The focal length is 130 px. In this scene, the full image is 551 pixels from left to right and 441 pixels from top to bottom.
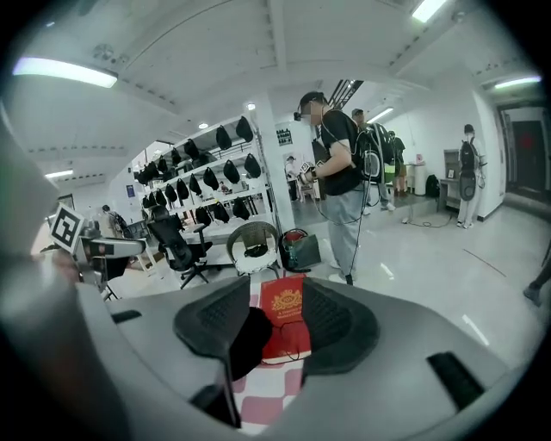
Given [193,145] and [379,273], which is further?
[193,145]

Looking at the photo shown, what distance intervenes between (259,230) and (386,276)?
4.685 feet

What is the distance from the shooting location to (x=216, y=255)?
73.36 inches

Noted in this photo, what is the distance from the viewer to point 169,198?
4.828 ft

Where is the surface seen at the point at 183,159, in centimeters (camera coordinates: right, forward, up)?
(-139.5, 167.6, 85.0)

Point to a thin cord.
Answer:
[292, 348]

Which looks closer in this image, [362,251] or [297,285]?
[297,285]

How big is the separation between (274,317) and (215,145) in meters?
2.244

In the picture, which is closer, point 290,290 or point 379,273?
point 290,290

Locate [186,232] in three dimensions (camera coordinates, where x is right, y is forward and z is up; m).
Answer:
(-1.209, 1.578, -0.249)

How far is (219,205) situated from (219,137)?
75.0 centimetres

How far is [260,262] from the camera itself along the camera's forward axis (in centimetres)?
108.6

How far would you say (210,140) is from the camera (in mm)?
1557

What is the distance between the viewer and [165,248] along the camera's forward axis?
4.092ft

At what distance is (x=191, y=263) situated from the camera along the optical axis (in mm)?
1357

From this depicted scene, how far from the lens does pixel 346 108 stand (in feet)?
9.426

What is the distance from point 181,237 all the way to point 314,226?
203.6 cm

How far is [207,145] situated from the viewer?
1.686 metres
